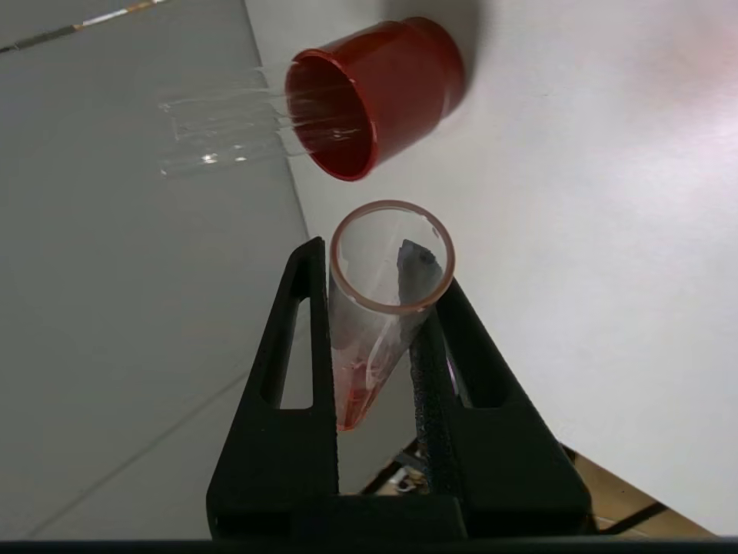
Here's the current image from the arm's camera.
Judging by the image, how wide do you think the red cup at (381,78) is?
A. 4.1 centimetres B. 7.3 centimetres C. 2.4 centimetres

B

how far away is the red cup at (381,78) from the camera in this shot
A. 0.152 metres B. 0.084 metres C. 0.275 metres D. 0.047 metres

C

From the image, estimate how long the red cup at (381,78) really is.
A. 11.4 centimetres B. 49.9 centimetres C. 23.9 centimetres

A

